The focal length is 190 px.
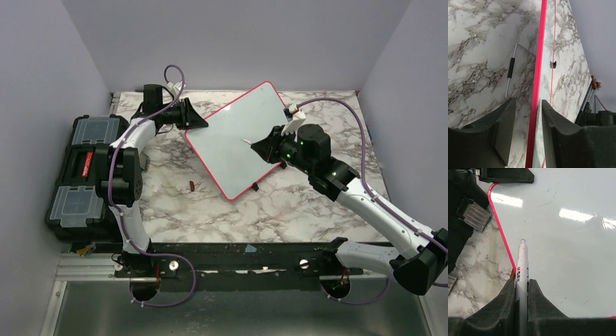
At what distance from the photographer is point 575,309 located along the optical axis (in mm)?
344

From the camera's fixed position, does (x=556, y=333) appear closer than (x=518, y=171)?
Yes

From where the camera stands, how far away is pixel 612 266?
0.32m

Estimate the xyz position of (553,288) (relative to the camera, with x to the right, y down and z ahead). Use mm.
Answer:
(39, 67, 351)

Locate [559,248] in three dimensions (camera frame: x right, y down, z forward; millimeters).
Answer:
(47, -7, 338)

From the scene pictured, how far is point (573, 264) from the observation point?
13.15 inches

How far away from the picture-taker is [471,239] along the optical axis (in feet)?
2.01

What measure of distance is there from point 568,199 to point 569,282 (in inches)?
5.63

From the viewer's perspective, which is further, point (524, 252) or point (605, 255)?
point (605, 255)

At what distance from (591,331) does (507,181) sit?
0.34 m

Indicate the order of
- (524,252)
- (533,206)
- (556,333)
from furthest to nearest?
(533,206) > (524,252) > (556,333)

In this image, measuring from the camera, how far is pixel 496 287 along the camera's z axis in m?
0.50

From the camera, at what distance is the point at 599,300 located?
1.083 ft

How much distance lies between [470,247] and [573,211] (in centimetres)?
38.6

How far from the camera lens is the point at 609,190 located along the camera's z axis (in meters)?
0.30

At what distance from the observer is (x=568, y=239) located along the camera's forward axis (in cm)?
33.1

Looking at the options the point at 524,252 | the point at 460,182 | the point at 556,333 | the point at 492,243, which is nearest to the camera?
the point at 556,333

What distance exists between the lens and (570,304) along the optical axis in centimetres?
34.5

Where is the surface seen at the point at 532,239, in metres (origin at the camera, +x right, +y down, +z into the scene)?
(0.001, -0.023, 0.349)

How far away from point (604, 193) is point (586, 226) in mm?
58

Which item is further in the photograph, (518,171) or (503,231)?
(503,231)

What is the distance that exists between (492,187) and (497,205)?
1.31 inches

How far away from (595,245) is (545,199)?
113 millimetres
